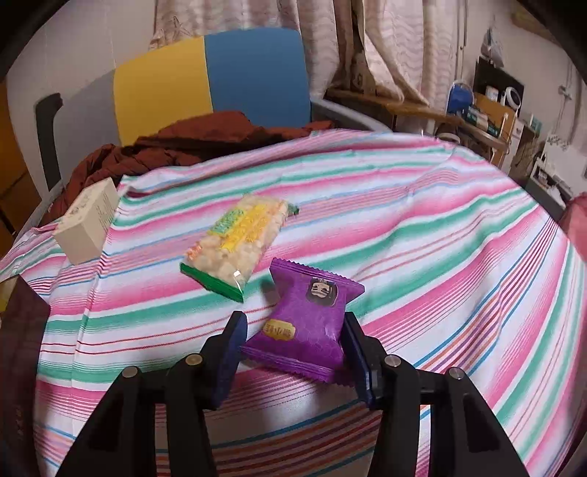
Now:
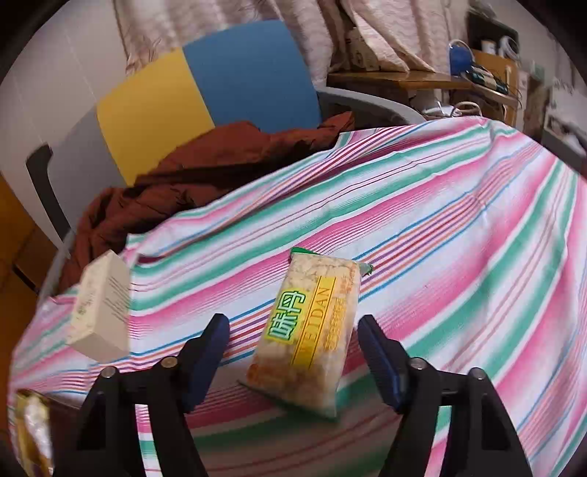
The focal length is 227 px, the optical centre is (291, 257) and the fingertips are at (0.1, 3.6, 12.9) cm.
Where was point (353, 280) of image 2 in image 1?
[279, 209]
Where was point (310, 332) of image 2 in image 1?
[239, 231]
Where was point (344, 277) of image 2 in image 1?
[273, 206]
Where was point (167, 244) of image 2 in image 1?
[154, 183]
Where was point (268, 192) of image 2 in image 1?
[240, 160]
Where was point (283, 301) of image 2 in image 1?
[227, 215]
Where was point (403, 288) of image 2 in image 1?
[320, 228]
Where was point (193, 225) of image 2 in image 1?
[178, 174]
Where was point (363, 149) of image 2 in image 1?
[323, 143]
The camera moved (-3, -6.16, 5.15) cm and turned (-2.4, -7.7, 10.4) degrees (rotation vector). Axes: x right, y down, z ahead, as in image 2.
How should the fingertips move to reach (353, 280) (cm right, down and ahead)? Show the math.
Same point in image 1: (279, 209)
Lens distortion: small
Corrected for the turn = (279, 209) rotated by (2.4, 7.7, -10.4) degrees = (300, 199)
Disparity in y = 199 - 280 = -81 px
Pixels from centre = 199 - 257 = -58 px
Depth = (focal length * move down - pixels from centre * move ahead) / disparity = (227 * (-6.16) - (-58) * 5.15) / (-81) = (-1398.32 - (-298.7)) / (-81) = -1099.62 / (-81) = 13.6 cm
Right of the camera = (x - centre x) * depth / focal length = (353 - 291) * 13.6 / 227 = 3.7 cm
Down from the camera = (y - centre y) * depth / focal length = (280 - 257) * 13.6 / 227 = 1.4 cm
From the fingertips = (right, down, depth) - fingertips = (3.7, 1.4, 13.6) - (0.1, 3.6, 12.9) = (3.6, -2.2, 0.7) cm
Would closing now pinch that exact spot? no
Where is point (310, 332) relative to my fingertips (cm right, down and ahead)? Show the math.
Same point in image 1: (239, 231)
Lens distortion: small
Corrected for the turn = (239, 231) rotated by (2.4, 7.7, -10.4) degrees = (265, 229)
Disparity in y = 229 - 332 = -103 px
Pixels from centre = 229 - 257 = -28 px
Depth = (focal length * move down - pixels from centre * move ahead) / disparity = (227 * (-6.16) - (-28) * 5.15) / (-103) = (-1398.32 - (-144.2)) / (-103) = -1254.12 / (-103) = 12.2 cm
Right of the camera ~ 1.1 cm
Down from the camera ~ 4.2 cm
From the fingertips = (right, down, depth) - fingertips = (1.1, 4.2, 12.2) - (0.1, 3.6, 12.9) = (1.0, 0.6, -0.7) cm
Would closing now pinch that exact spot? yes
